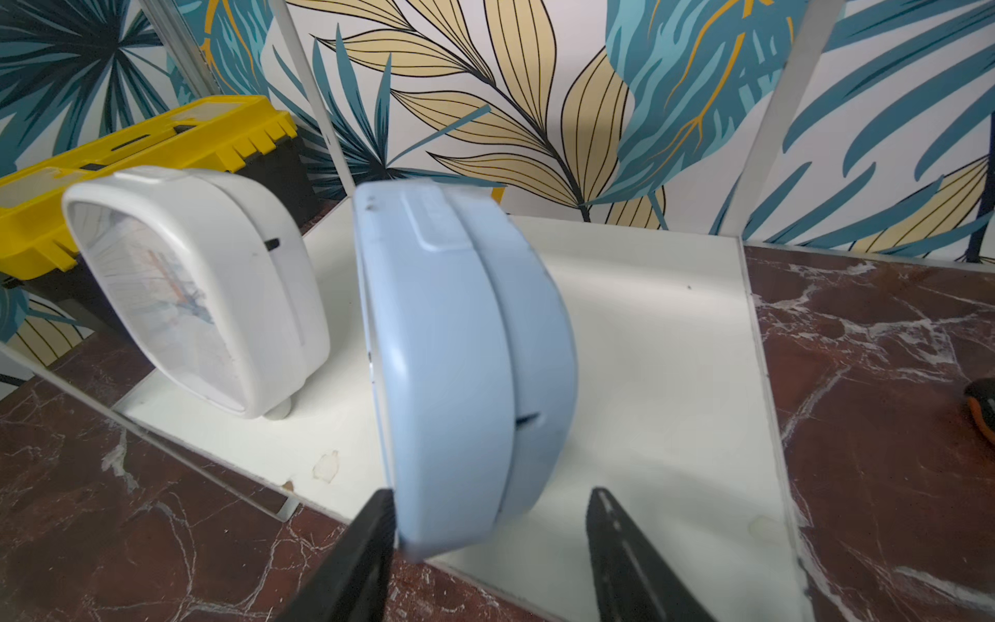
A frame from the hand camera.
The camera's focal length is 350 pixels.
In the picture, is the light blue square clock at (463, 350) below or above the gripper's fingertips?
Above.

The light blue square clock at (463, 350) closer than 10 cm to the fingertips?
Yes.

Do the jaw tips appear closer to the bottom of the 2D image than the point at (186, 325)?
Yes.

